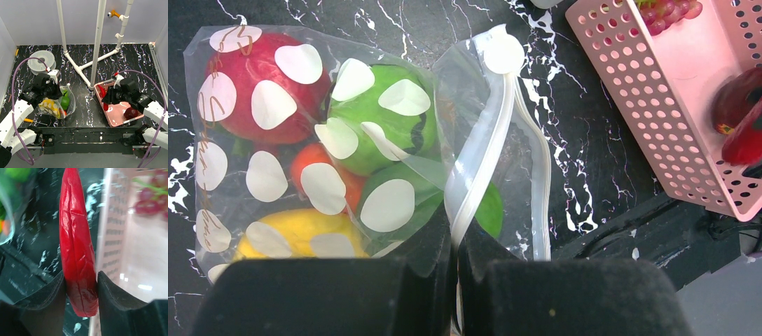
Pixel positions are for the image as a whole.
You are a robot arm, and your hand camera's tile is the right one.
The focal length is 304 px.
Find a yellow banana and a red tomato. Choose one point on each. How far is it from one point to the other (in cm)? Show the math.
Yellow banana: pixel (301, 234), depth: about 18.2 cm
Red tomato: pixel (260, 84), depth: about 16.7 cm
Gap across the image: about 8.8 cm
Depth gap = 18.2 - 16.7 = 1.5 cm
Straight-line distance = sqrt(gap across the image^2 + depth gap^2) = sqrt(8.8^2 + 1.5^2) = 8.9 cm
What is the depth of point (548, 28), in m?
0.31
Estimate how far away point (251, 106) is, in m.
0.17
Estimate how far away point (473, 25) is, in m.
0.29
